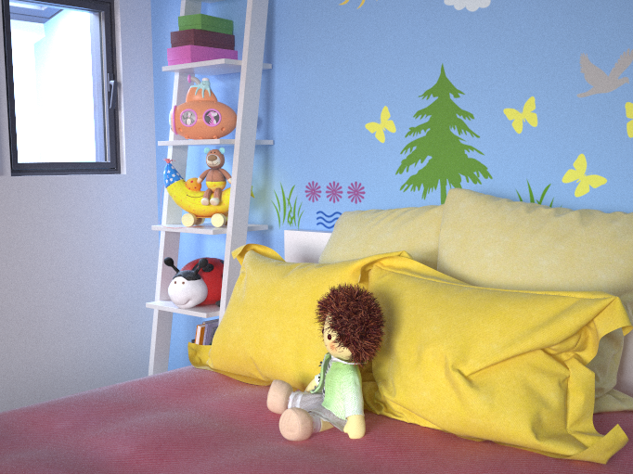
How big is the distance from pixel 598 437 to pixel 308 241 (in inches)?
54.2

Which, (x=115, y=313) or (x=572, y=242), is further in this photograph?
(x=115, y=313)

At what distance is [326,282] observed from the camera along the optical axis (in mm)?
2040

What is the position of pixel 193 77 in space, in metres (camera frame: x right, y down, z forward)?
(-0.44, -0.57, 2.95)

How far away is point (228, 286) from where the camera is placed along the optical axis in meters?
2.82

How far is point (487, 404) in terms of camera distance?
162 centimetres

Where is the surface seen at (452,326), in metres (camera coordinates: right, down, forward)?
(0.29, 0.19, 1.72)

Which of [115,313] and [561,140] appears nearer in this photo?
[561,140]

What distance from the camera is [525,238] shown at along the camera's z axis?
2.00 metres

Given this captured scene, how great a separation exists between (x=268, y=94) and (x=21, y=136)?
36.9 inches

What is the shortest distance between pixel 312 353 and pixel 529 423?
0.60 metres

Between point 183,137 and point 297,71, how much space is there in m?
0.52

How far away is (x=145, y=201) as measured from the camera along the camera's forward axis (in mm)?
3434

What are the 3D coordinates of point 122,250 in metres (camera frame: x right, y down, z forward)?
(-0.79, 0.06, 3.36)

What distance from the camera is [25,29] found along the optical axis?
3071 mm

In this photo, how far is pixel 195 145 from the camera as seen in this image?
2.97 m

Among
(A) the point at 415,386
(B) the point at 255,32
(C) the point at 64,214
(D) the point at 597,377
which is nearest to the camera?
(A) the point at 415,386

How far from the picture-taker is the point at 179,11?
3.29m

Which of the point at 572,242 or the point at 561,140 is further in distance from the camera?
the point at 561,140

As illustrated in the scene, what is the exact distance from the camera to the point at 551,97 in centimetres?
227

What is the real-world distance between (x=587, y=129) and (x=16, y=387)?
2.19 metres

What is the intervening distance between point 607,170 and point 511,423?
88cm

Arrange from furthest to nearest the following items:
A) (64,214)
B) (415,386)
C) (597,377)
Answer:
(64,214) > (597,377) > (415,386)
